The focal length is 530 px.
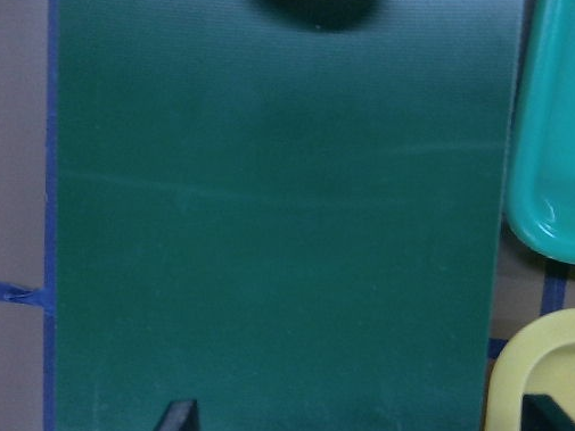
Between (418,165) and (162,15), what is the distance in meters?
0.103

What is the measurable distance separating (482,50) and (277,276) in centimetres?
10.6

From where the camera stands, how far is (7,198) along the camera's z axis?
26.5 cm

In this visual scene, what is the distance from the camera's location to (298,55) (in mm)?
180

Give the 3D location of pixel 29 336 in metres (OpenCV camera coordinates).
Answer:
(-0.129, 0.061, 0.272)

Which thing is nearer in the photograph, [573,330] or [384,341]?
[384,341]

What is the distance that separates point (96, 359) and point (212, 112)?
0.106 m

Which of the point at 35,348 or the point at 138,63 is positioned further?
the point at 35,348

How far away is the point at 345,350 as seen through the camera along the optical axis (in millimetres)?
193

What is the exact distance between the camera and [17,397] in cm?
27.8

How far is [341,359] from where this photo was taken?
0.635ft

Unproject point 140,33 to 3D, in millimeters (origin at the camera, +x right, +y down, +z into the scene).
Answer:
(-51, -64, 188)

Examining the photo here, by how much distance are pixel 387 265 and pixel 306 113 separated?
61 mm

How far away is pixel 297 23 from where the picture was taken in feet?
0.583

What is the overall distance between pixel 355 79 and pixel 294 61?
0.022 m

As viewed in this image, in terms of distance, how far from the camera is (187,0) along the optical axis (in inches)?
7.23

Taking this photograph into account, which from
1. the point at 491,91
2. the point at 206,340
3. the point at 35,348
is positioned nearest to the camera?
the point at 491,91

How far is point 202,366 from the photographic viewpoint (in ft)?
0.655

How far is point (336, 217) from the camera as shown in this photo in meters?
0.187

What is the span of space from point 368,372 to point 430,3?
13.2cm

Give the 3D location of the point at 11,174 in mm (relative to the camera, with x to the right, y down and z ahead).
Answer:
(-133, -20, 263)

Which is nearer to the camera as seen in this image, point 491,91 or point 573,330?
point 491,91

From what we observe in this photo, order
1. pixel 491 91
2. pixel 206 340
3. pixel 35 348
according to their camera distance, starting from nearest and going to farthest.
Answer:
1. pixel 491 91
2. pixel 206 340
3. pixel 35 348
